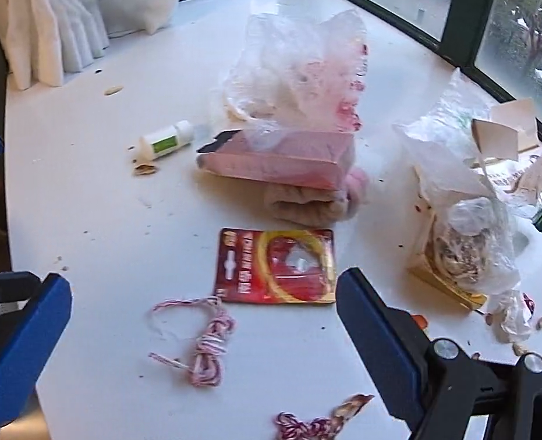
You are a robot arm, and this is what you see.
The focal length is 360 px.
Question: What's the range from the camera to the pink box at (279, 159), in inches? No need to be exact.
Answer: 13

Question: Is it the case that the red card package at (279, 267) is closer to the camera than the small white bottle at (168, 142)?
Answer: Yes

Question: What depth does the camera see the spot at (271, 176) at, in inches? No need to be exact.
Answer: 14

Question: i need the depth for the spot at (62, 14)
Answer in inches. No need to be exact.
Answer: 17

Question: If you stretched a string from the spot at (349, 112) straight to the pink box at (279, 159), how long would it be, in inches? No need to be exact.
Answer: 5

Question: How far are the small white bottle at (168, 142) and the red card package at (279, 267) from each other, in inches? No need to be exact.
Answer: 8

